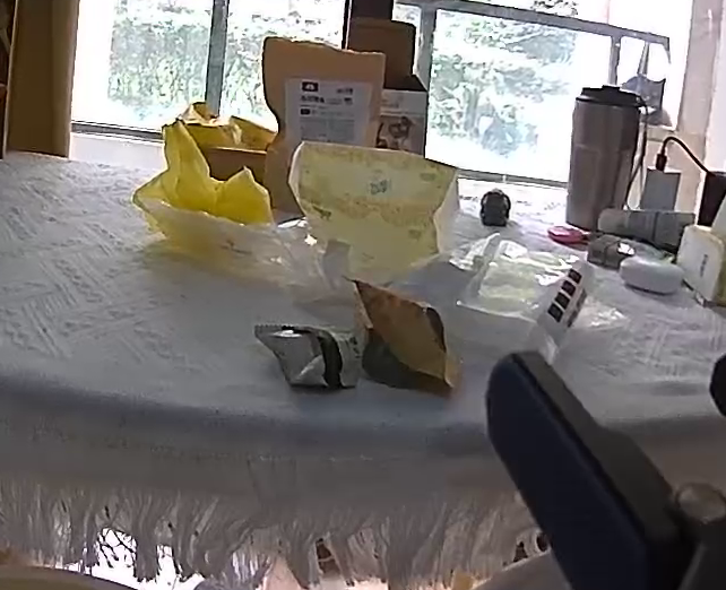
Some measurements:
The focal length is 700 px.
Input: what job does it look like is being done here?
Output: it looks like empty wrappers and bags are being picked up or sorted on a table.
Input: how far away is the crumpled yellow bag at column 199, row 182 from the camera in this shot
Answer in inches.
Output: about 20 in
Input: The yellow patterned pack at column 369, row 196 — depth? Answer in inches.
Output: about 20 in
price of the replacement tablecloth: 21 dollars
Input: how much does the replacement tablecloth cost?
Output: the replacement tablecloth costs 21 dollars.
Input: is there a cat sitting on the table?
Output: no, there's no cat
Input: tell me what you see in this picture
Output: a table with a white fringed cloth by a bright window, holding crumpled wrappers, plastic bags, a brown paper pack, a metal tumbler and some small odds and ends.
